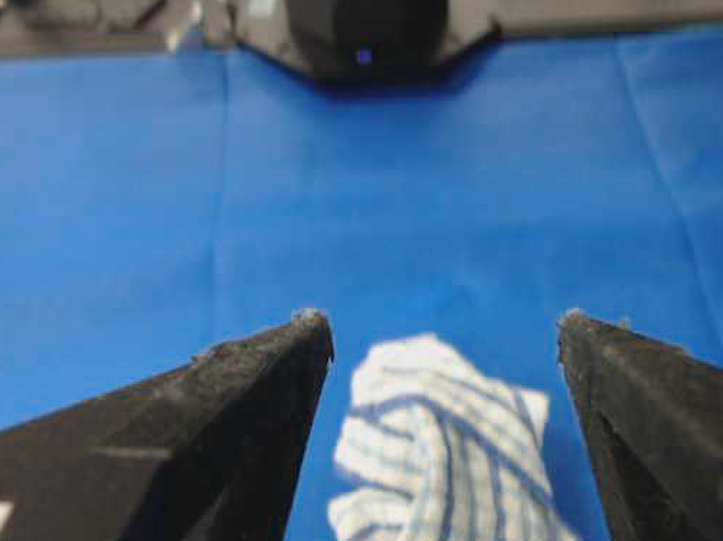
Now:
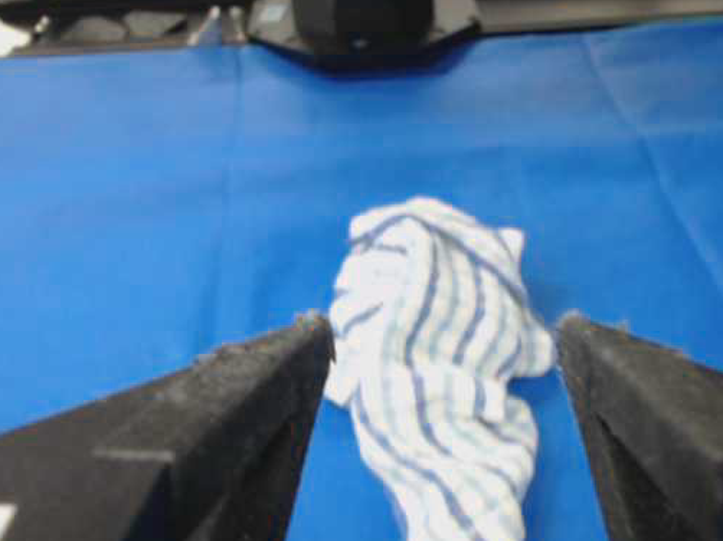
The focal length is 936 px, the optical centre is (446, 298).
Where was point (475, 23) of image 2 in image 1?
[496, 26]
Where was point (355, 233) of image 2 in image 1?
[350, 389]
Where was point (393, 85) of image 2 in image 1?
[399, 112]
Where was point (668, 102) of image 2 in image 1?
[711, 150]
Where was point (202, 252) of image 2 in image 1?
hidden
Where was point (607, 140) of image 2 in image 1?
[640, 207]
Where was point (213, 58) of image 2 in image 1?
[196, 67]
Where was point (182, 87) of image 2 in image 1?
[159, 105]
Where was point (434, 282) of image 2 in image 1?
[439, 504]
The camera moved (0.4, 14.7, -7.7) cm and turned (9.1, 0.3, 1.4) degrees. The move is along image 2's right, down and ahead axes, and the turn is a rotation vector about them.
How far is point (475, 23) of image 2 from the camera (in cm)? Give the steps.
Match in image 1: (496, 26)
Lens distortion: small
Corrected for the turn = (496, 26) rotated by (-9.1, -0.3, -1.4) degrees = (485, 180)
Disparity in y = 180 - 23 = 157 px
Pixels from centre = 180 - 298 = -118 px
Depth = (focal length * move down - pixels from centre * move ahead) / disparity = (936 * 14.7 - (-118) * (-7.7)) / 157 = (13759.2 - 908.6) / 157 = 12850.6 / 157 = 81.9 cm
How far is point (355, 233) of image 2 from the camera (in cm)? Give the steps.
Match in image 1: (350, 389)
Lens distortion: small
Corrected for the turn = (350, 389) rotated by (-9.1, -0.3, -1.4) degrees = (346, 545)
Disparity in y = 545 - 233 = 312 px
Pixels from centre = 545 - 298 = 247 px
Depth = (focal length * move down - pixels from centre * move ahead) / disparity = (936 * 14.7 - 247 * (-7.7)) / 312 = (13759.2 - (-1901.9)) / 312 = 15661.1 / 312 = 50.2 cm
